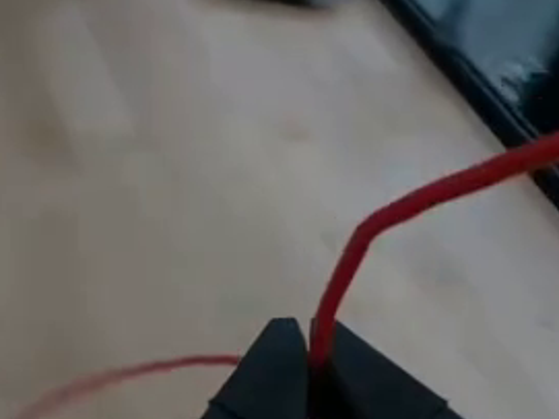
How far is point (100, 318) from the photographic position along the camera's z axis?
0.338 metres

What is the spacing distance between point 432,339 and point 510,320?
65mm

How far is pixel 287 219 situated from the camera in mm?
428

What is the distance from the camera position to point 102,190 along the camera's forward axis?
1.298 feet

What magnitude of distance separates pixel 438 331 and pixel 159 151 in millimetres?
207

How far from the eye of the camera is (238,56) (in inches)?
20.96

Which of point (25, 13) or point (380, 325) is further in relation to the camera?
point (25, 13)

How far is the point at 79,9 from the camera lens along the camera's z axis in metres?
0.509

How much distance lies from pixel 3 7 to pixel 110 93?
4.45 inches

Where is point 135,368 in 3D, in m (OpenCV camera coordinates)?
(-0.072, 0.079, 0.326)

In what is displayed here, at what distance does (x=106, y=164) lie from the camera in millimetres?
410

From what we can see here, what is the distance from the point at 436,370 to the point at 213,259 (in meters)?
0.143

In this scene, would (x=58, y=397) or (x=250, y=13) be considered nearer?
(x=58, y=397)

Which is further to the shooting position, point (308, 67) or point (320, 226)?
point (308, 67)

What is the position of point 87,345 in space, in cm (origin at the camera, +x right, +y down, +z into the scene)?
(-9.5, 6.8, 32.6)

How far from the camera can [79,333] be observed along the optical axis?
32.8 cm

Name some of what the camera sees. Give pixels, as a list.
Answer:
- thin red cord (547, 145)

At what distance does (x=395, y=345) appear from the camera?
1.272 feet
